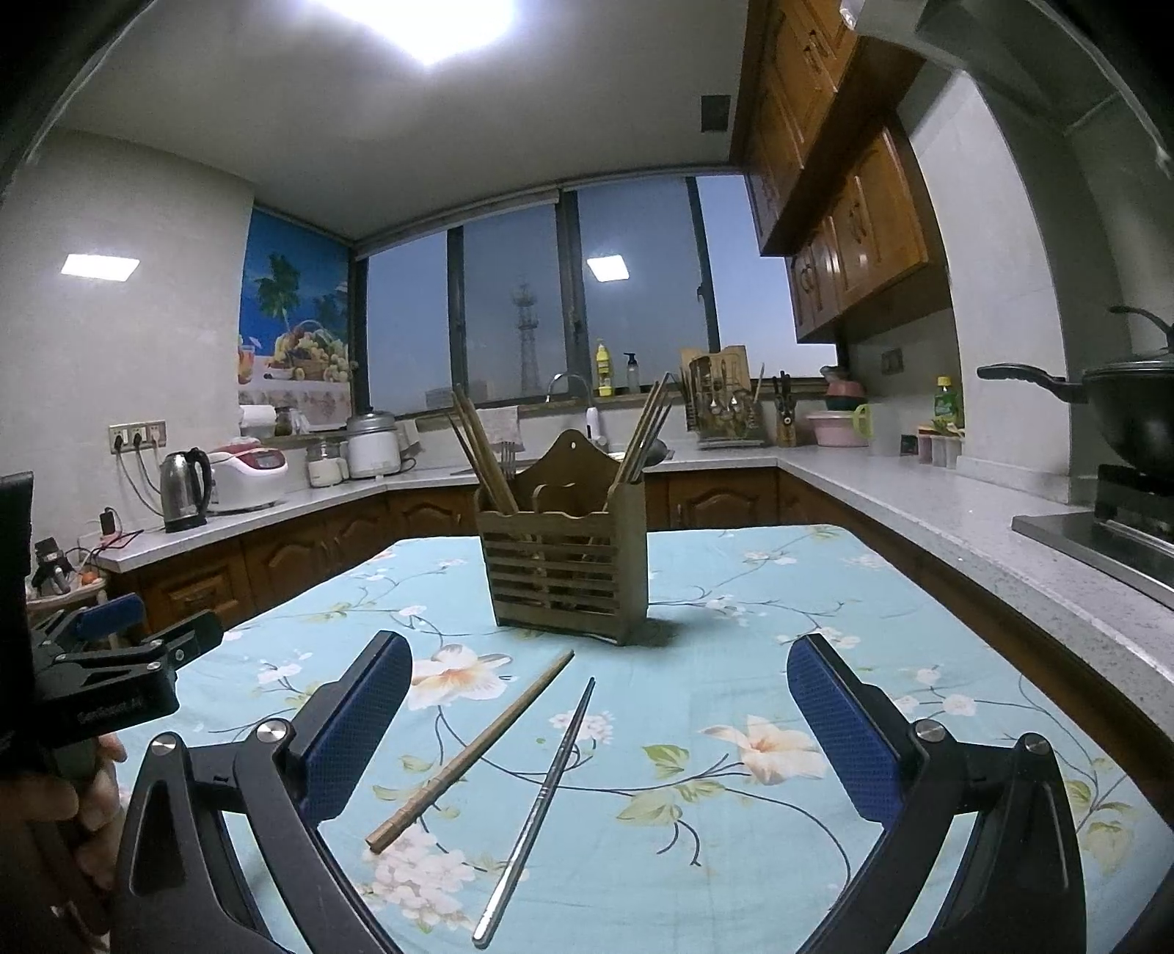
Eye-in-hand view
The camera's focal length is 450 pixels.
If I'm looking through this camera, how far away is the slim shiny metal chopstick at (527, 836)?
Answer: 17.3 cm
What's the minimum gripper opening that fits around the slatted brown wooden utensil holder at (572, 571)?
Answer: 15.6 cm
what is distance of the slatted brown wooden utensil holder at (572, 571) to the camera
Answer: 38.7 cm
